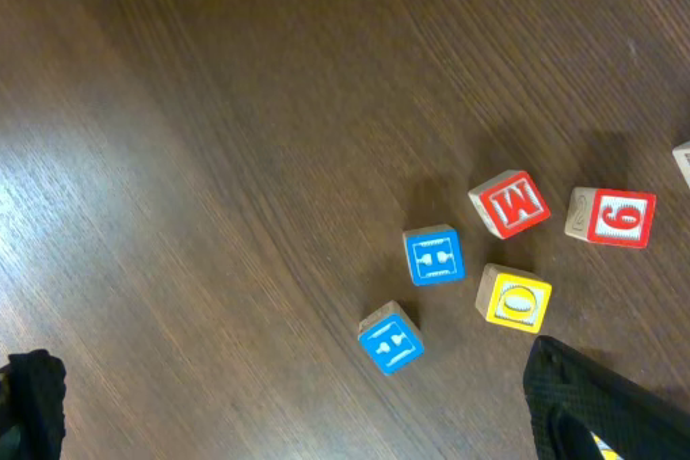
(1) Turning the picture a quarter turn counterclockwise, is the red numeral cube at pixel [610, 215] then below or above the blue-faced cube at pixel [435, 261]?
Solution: above
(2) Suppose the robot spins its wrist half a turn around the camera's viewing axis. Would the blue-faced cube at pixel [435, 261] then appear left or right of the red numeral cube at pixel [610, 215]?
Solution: right
